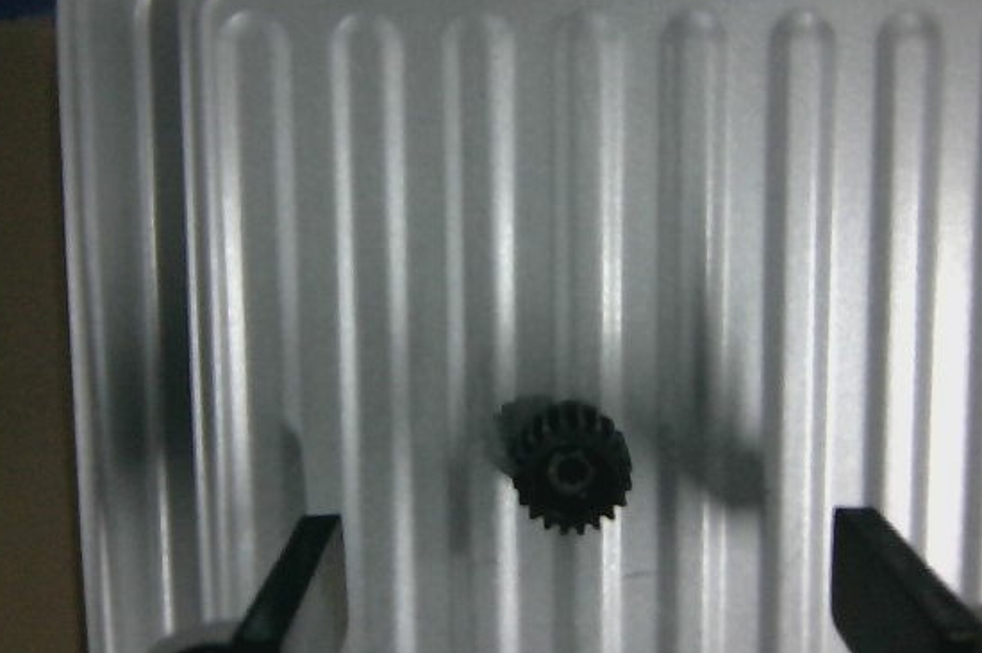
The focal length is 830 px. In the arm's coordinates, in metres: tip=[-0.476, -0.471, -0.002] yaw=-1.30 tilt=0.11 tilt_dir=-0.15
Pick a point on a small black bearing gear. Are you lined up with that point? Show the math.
Small black bearing gear: pixel (566, 468)
Where the gripper would land: (581, 528)
Gap right in the picture ≈ -0.004 m
Gap up in the picture ≈ 0.016 m
Picture right, in the arm's axes = (cos(yaw), sin(yaw)) = (cos(-1.30), sin(-1.30)) = (0.267, -0.964)
Picture up, in the arm's axes = (-sin(yaw), cos(yaw)) = (0.964, 0.267)
Move = gap right * picture right + gap up * picture up = -0.004 * (0.267, -0.964) + 0.016 * (0.964, 0.267) = (0.014, 0.008) m
New position = tip + move = (-0.476, -0.471) + (0.014, 0.008) = (-0.462, -0.463) m
Distance to move = sqrt(0.014^2 + 0.008^2) = 0.016 m
Lined up (within 0.02 m)? 0.016 < 0.02, so yes
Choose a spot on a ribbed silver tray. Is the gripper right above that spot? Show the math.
Ribbed silver tray: pixel (116, 163)
Where the gripper would land: (581, 528)
Gap right in the picture ≈ -0.084 m
Gap up in the picture ≈ 0.073 m
Picture right, in the arm's axes = (cos(yaw), sin(yaw)) = (cos(-1.30), sin(-1.30)) = (0.267, -0.964)
Picture up, in the arm's axes = (-sin(yaw), cos(yaw)) = (0.964, 0.267)
Move = gap right * picture right + gap up * picture up = -0.084 * (0.267, -0.964) + 0.073 * (0.964, 0.267) = (0.048, 0.100) m
New position = tip + move = (-0.476, -0.471) + (0.048, 0.100) = (-0.428, -0.371) m
Distance to move = sqrt(0.048^2 + 0.100^2) = 0.111 m
Lined up (within 0.02 m)? 0.111 >= 0.02, so no
